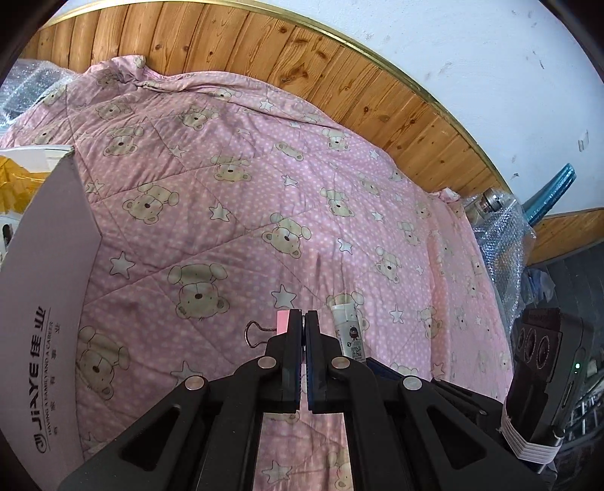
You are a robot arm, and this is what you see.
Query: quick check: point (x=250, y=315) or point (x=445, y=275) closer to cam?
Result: Point (x=250, y=315)
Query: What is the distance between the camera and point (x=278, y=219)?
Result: 29.9 cm
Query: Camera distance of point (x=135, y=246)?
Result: 19.5 cm
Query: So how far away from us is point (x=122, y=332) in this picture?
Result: 15.3 cm
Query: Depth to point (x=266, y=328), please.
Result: 22.3 cm
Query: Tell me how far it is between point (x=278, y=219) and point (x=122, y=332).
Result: 22.7 cm
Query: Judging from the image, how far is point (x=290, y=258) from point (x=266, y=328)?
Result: 9.1 cm
